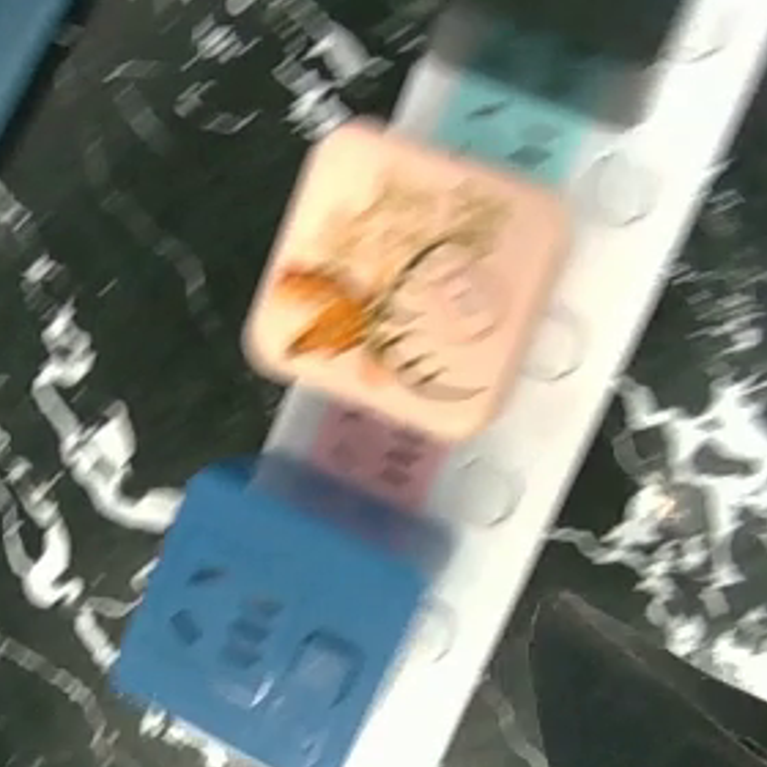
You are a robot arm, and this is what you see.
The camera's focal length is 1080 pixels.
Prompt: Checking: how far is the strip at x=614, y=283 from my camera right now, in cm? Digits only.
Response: 27.0

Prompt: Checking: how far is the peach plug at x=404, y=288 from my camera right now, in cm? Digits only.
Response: 22.5

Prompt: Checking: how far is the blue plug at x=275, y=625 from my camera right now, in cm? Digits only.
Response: 24.1

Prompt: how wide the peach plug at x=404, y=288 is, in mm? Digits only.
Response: 58

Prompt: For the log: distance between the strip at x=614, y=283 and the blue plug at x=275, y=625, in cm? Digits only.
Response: 12.3

